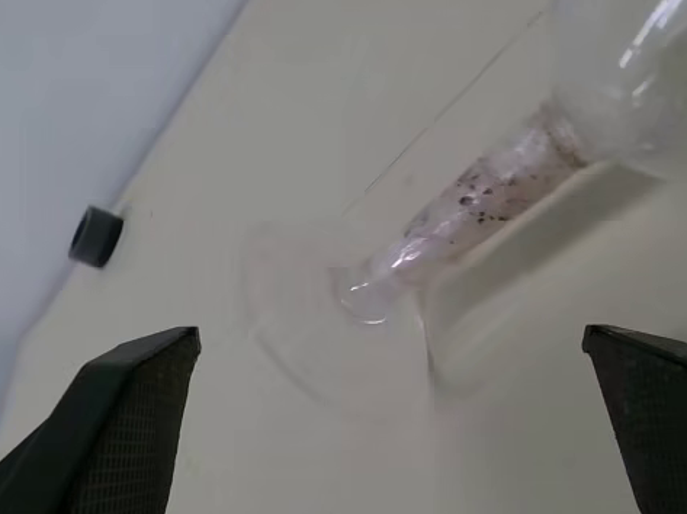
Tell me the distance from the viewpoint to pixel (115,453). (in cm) 6.4 centimeters
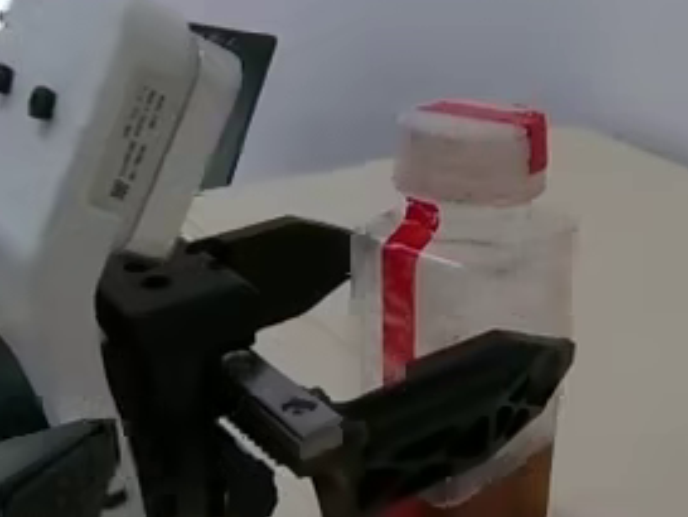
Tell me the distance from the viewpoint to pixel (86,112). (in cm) 16.3 centimeters
